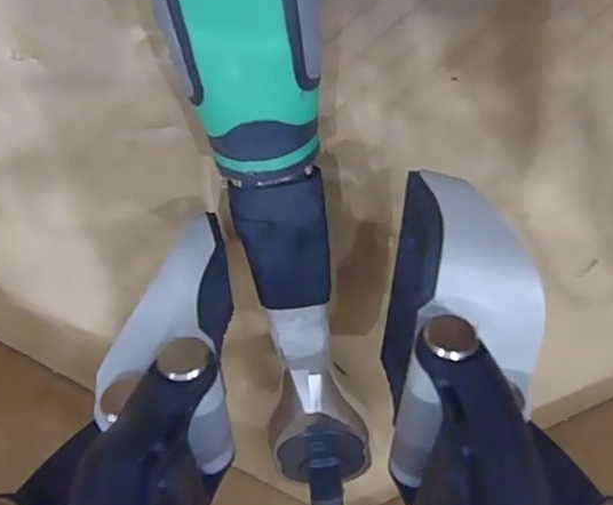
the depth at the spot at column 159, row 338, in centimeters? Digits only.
9.6
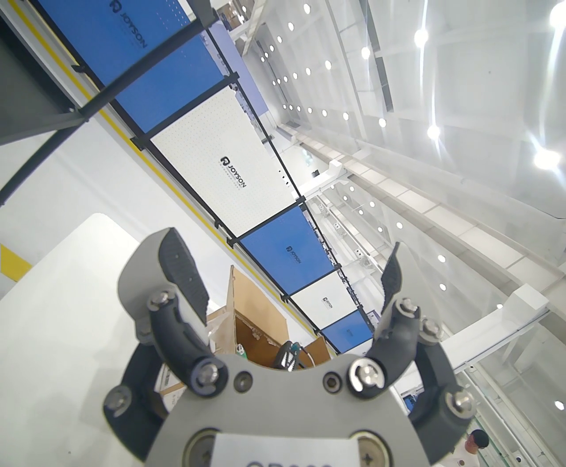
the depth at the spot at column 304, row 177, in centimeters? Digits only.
1168.4
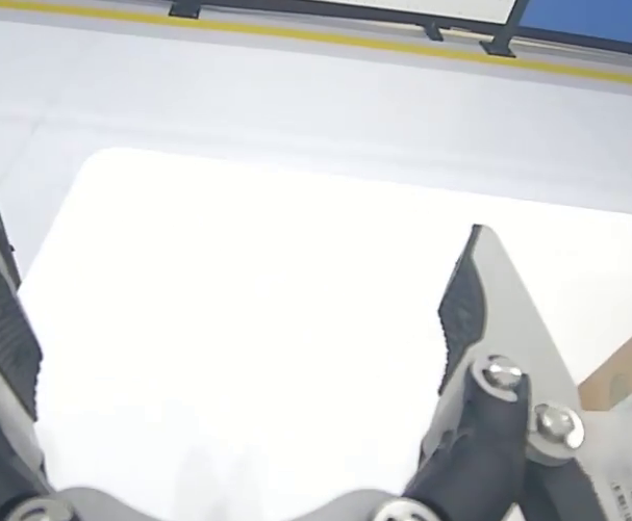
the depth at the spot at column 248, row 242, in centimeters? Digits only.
38.0
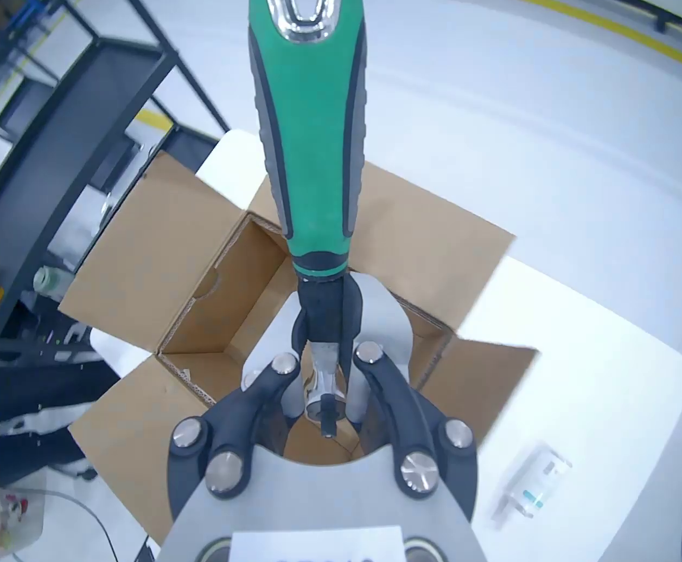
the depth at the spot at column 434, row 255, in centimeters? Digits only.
29.6
